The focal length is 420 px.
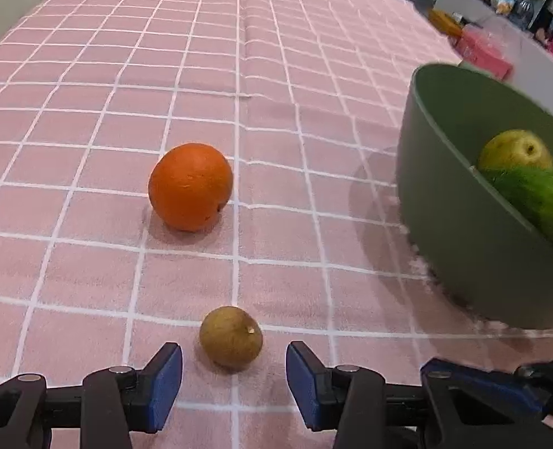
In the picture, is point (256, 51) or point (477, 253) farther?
point (256, 51)

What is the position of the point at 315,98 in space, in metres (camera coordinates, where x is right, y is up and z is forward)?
(0.034, 0.106, 0.339)

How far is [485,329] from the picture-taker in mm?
218

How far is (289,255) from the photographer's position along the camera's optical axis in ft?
0.716

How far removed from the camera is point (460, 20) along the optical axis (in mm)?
2024

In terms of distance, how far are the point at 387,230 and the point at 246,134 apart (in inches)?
4.48

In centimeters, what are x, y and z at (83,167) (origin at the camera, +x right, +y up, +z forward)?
(-11.3, 3.5, 22.6)

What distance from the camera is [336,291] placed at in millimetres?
210

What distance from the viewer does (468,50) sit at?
1.841 meters

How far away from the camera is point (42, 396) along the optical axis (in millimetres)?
79

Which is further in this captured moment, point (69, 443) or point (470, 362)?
point (470, 362)

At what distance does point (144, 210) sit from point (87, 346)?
3.26 inches

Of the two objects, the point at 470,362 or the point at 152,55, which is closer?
the point at 470,362

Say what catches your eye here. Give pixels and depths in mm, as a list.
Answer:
- small brown fruit (231, 344): 156 mm
- worktop (6, 192): 200 mm

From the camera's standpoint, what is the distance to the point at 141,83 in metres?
0.299

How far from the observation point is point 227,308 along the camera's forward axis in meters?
0.164

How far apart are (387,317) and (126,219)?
0.475 feet

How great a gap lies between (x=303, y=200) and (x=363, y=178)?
5.6 centimetres
